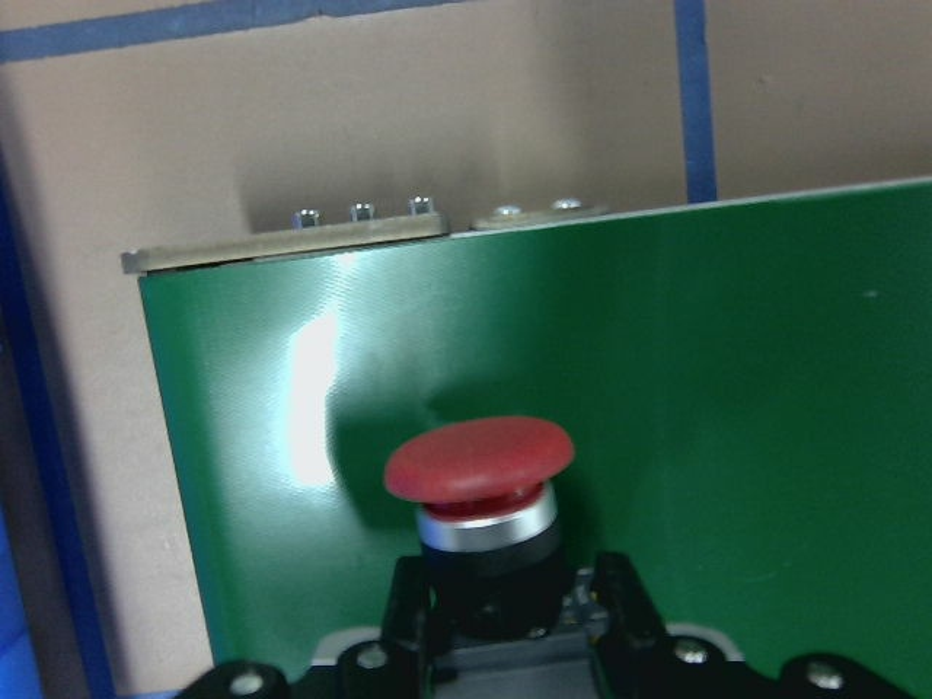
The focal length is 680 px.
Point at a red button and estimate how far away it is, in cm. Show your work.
Pixel: (492, 457)
Endpoints: (385, 473), (572, 445)
Apparent span = √((572 − 385)² + (473 − 445)²) = 189 px
Actual span ≈ 4.2 cm
Depth = focal length × actual span / apparent span = 680 × 4.2 / 189 = 15.1 cm
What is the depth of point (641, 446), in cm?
17.3
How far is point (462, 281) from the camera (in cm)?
16.6
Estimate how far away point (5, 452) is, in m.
0.244
